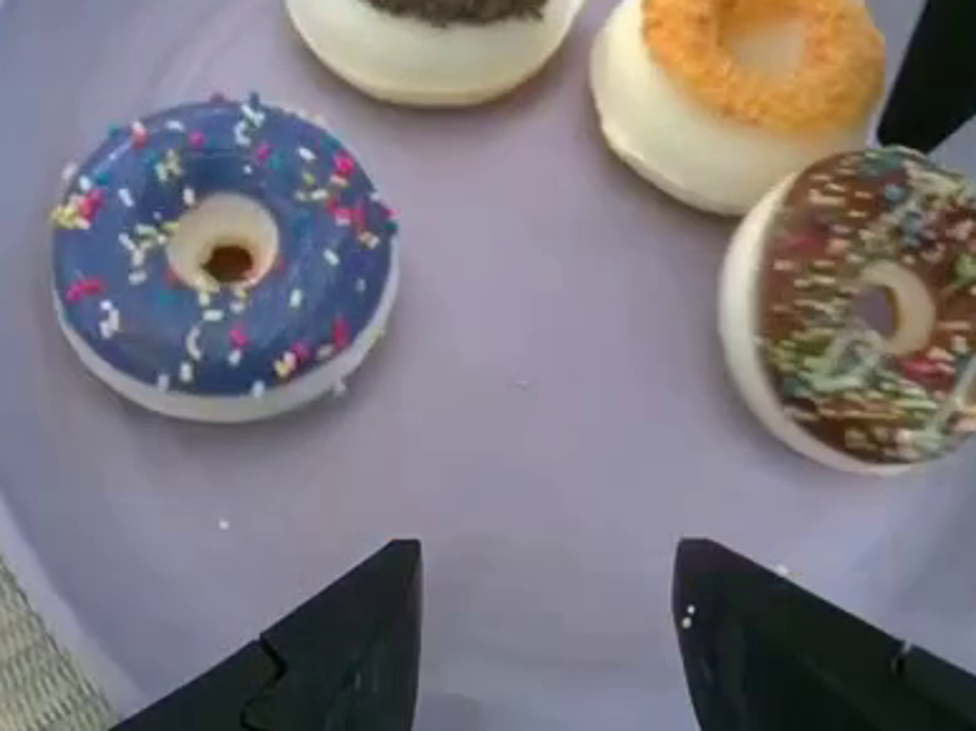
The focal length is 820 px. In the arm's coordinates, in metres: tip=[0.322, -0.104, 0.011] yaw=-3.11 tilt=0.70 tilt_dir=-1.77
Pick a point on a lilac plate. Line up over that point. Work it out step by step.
Lilac plate: pixel (16, 422)
Where the gripper would land: (509, 581)
Offset right in the picture ≈ -0.065 m
Offset up in the picture ≈ 0.017 m
Picture right, in the arm's axes = (cos(yaw), sin(yaw)) = (cos(-3.11), sin(-3.11)) = (-1.000, -0.032)
Picture up, in the arm's axes = (-sin(yaw), cos(yaw)) = (0.032, -1.000)
Move = offset right × picture right + offset up × picture up = -0.065 × (-1.000, -0.032) + 0.017 × (0.032, -1.000) = (0.066, -0.015) m
New position = tip + move = (0.322, -0.104) + (0.066, -0.015) = (0.388, -0.119) m
Distance to move = √(0.066² + (-0.015)²) = 0.068 m
Lined up before moving (within 0.02 m)? 0.068 ≥ 0.02, so no
